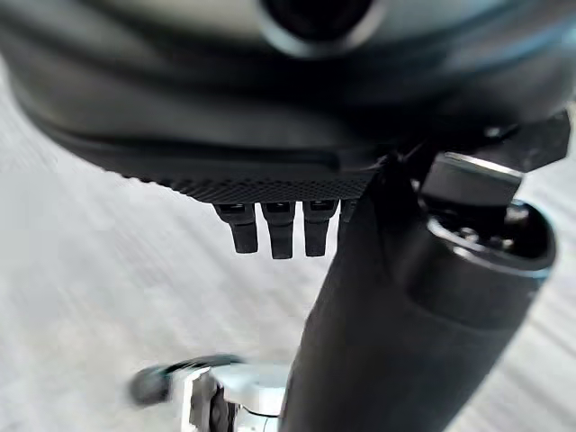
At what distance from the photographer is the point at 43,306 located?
550 millimetres

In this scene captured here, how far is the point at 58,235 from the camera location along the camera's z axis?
2.022ft

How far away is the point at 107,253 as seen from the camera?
1.971ft

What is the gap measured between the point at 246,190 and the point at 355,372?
0.197 ft

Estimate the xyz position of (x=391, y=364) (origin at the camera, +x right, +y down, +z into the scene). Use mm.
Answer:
(22, 33, 66)

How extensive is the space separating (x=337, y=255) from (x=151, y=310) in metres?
0.589

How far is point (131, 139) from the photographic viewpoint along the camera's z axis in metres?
0.056

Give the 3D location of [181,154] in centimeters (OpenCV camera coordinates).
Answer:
(-2.6, -1.6, 6.0)

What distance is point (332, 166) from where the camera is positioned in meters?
0.067

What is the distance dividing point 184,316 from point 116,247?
22.9 centimetres

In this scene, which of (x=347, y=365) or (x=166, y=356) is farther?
(x=166, y=356)

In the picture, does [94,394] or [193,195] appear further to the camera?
[94,394]

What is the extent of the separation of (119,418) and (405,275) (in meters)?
0.630

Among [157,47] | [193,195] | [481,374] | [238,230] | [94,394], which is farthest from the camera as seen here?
[94,394]

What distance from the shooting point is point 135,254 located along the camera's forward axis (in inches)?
23.65

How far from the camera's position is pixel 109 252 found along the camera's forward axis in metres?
0.602

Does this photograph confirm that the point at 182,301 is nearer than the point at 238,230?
No

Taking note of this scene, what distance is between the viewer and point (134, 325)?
1.769 feet

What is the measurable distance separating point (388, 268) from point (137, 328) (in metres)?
0.617

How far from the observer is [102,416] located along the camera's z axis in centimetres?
47.6

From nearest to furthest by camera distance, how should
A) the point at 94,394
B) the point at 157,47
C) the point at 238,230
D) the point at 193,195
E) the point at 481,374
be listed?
the point at 157,47 < the point at 481,374 < the point at 193,195 < the point at 238,230 < the point at 94,394

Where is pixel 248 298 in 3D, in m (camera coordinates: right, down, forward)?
(-0.109, 0.151, 0.570)

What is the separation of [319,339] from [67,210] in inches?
31.16
